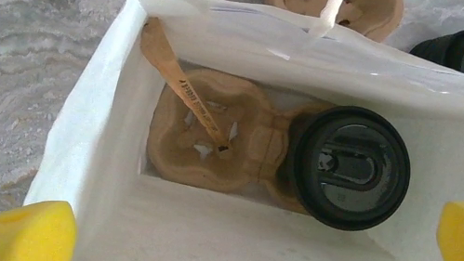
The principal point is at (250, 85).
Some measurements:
Determine where the takeout coffee lies with respect to the gripper's fingertips, reporting x, y, z in centimetres with camera axes x right, y down, z forward.
(6.7, 2.2, 16.0)

Report x, y, z in centimetres for the brown cardboard carrier, relative to the camera, with axes x right, y down, z forward.
(-4.6, 5.6, 36.9)

What are the components, in centimetres, of the vector that starts at the fingertips and ends at the wooden stirrer? Use camera axes x right, y down, z forward.
(-4.3, -3.5, 12.3)

